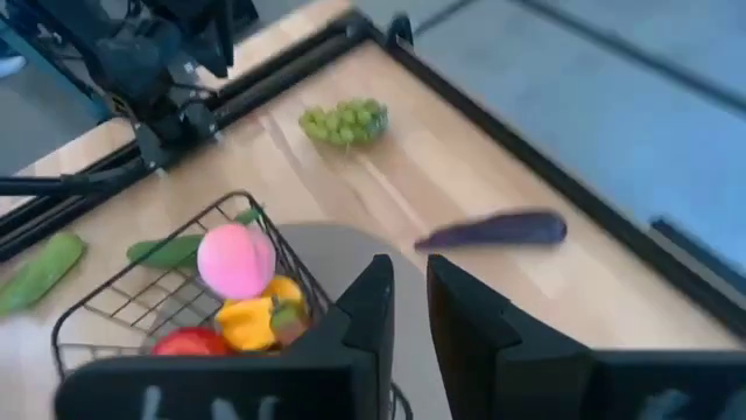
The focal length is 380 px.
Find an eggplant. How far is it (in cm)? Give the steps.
Position in the image: (495, 229)
Edges: (432, 232), (567, 225)
Size in pixels = √((567 − 432)² + (232 − 225)²) = 135 px
Real size ≈ 14.5 cm
Depth = focal length × real size / size in pixels = 380 × 14.5 / 135 = 40.8 cm
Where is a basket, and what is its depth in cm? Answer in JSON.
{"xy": [153, 296], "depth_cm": 49.2}
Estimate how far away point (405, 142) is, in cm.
54.0
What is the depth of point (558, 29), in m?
1.794
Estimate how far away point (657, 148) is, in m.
1.367
